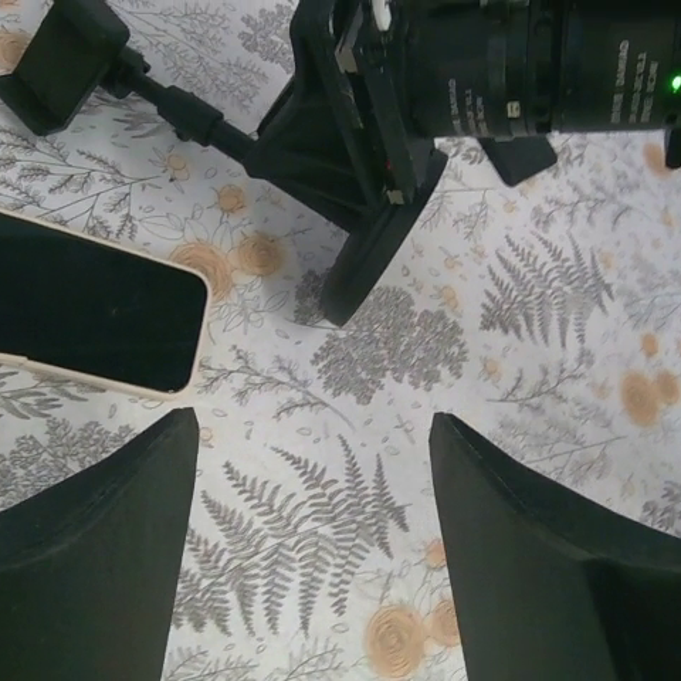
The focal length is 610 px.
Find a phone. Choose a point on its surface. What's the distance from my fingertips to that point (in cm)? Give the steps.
Where the fingertips would meet: pixel (316, 424), depth ≈ 14.9 cm
Phone: pixel (14, 291), depth ≈ 29.7 cm
Ahead = object depth - fingertip depth = 29.7 - 14.9 = 14.8 cm
Right of the fingertips ≈ -14.9 cm
Down from the fingertips ≈ -4.6 cm
Distance = sqrt(ahead^2 + right^2 + down^2) = sqrt(14.8^2 + (-14.9)^2 + (-4.6)^2) = 21.5 cm
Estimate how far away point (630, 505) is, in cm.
45.7
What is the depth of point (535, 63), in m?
0.220
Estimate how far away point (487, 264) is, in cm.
45.9
